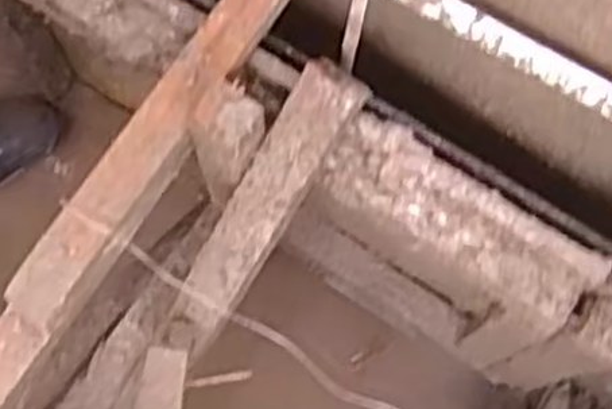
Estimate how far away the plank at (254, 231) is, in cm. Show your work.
Endpoints: (344, 73), (172, 346)
Physical span ~ 27.0 cm
Apparent span = sqrt((344 - 172)**2 + (346 - 73)**2) = 323 px
Focal length ~ 970 px
Depth = focal length * physical span / apparent span = 970 * 27.0 / 323 = 81.1 cm
